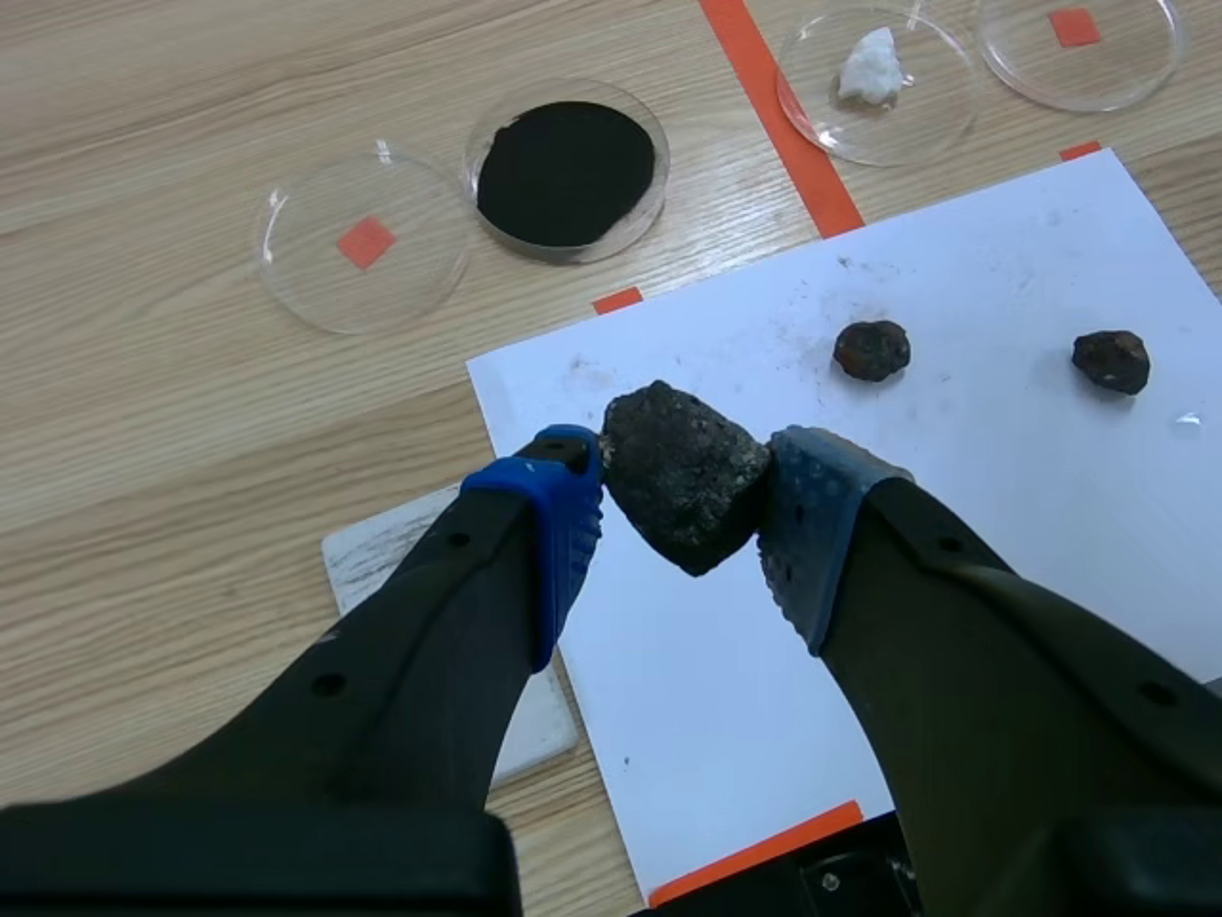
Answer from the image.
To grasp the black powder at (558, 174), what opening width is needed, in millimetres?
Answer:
Roughly 76 millimetres
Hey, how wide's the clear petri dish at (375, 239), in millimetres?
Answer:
Roughly 91 millimetres
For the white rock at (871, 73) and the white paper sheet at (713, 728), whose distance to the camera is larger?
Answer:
The white rock
